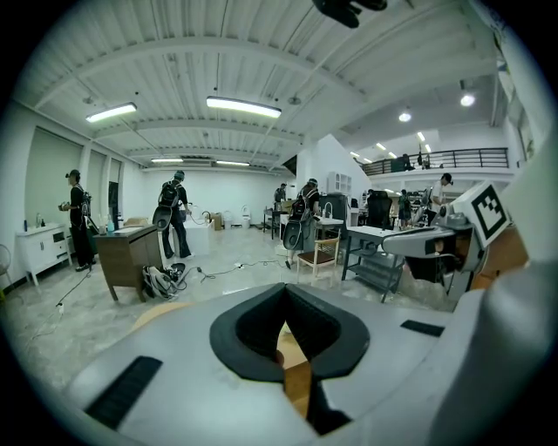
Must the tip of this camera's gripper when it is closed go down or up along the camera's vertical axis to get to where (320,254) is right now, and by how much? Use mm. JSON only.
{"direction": "down", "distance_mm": 387}

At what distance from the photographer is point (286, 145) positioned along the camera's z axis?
3675mm

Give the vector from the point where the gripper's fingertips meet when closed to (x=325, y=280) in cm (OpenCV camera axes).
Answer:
(61.1, 80.7, 162.6)

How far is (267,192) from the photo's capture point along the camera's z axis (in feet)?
19.16

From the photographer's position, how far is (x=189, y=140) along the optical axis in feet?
9.85

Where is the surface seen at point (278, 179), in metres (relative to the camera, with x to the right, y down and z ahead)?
(-0.174, -1.904, 5.909)

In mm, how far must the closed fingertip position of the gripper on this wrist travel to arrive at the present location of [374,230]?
1791

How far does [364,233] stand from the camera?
1403mm

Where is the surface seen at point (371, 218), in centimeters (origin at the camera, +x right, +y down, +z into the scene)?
(188.7, -5.8, 246.5)

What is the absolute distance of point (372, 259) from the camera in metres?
1.42

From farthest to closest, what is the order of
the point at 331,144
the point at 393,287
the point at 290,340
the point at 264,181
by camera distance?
the point at 264,181
the point at 331,144
the point at 393,287
the point at 290,340

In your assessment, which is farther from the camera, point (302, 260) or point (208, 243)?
point (208, 243)

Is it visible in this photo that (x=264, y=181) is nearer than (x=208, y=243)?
No

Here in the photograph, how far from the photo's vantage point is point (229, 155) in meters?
3.96

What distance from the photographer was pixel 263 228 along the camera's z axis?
4894 mm

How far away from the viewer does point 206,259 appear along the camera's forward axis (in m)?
2.23

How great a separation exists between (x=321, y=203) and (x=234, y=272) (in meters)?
2.24

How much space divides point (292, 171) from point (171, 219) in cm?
423.2

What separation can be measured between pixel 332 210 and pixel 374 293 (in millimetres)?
1748

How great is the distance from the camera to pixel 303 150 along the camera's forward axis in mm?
3255

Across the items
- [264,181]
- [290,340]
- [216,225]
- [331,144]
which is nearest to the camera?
[290,340]

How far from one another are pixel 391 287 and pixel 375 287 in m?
0.23

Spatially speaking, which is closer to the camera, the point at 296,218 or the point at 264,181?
the point at 296,218

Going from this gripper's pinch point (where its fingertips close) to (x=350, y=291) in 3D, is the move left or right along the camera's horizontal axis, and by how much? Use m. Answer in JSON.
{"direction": "right", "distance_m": 0.862}

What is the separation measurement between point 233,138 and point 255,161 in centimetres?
173.1

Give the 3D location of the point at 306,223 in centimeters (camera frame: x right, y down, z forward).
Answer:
(37.7, 3.8, 202.8)

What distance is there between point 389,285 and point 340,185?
3567 mm
